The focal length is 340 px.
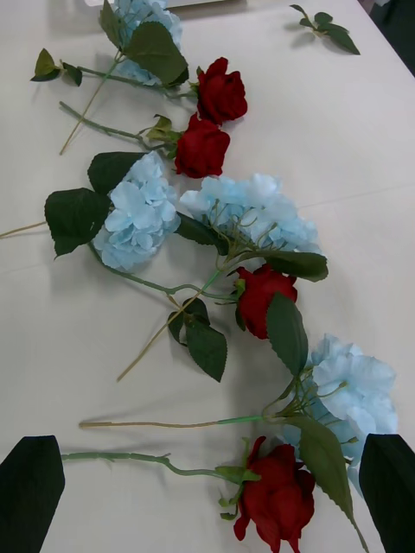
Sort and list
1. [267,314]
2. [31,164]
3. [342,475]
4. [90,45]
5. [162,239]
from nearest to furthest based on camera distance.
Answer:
[342,475] → [267,314] → [162,239] → [31,164] → [90,45]

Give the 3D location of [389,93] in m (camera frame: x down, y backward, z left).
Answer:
(-0.316, -0.576, -0.320)

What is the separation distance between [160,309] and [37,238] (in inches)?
8.05

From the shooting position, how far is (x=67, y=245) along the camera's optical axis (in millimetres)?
397

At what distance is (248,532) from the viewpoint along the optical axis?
12.96 inches

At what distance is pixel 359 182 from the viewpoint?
1.639ft

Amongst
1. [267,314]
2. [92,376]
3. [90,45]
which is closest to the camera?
[267,314]

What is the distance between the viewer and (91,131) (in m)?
0.550

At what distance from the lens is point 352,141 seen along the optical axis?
53.3cm

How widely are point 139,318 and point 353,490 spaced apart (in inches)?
11.64

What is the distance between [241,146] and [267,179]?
0.664 ft

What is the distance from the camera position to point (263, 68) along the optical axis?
1.992 feet

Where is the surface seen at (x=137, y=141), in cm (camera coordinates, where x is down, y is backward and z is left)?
(-21.7, -53.9, 10.4)

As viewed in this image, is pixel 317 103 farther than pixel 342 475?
Yes

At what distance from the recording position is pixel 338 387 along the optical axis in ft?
0.929

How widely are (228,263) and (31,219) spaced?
28.9 centimetres

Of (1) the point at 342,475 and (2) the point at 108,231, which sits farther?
(2) the point at 108,231

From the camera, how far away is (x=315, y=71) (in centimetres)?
60.3

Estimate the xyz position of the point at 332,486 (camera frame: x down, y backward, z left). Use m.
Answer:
(0.174, -0.280, -0.108)

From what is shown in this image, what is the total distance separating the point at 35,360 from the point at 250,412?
258mm

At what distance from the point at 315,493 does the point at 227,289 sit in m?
0.238

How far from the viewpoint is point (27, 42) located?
25.54 inches
